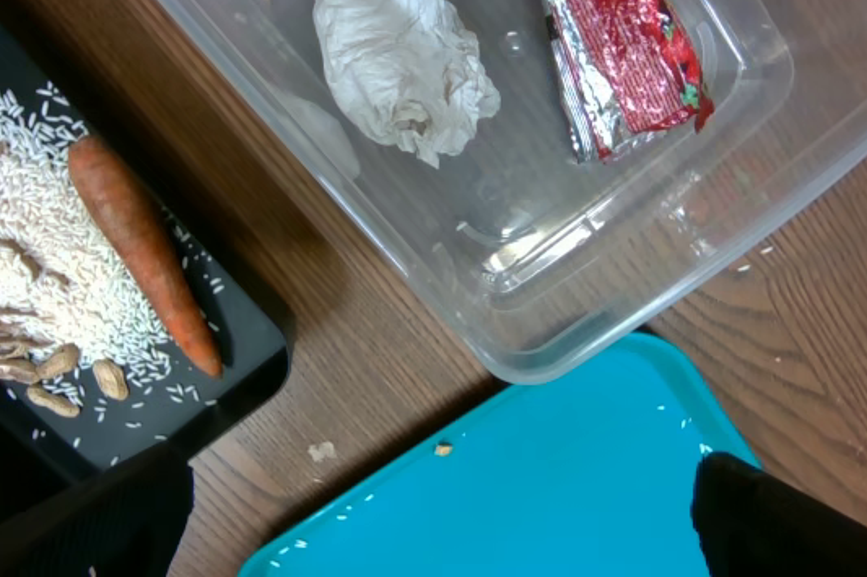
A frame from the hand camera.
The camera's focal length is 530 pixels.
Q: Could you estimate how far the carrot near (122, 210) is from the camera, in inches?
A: About 9.3 inches.
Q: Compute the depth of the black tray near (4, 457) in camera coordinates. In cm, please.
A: I'd say 28.2 centimetres.
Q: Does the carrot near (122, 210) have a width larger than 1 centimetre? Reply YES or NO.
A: YES
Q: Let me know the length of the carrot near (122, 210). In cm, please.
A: My estimate is 11.9 centimetres.
